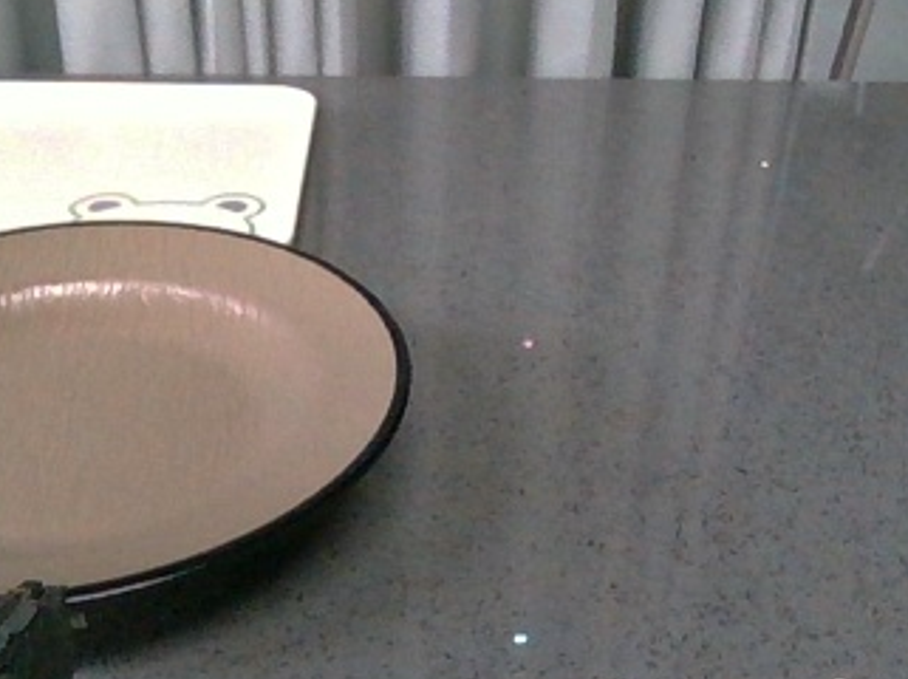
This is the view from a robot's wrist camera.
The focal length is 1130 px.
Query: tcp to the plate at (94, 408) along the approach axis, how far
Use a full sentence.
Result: Depth-wise, along the approach, the plate at (94, 408) lies in front of the fingers by 26.7 cm.
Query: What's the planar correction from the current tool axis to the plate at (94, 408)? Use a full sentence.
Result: To center the plate at (94, 408) on the tool axis, the gripper moves 12.4 cm left and 14.7 cm down.
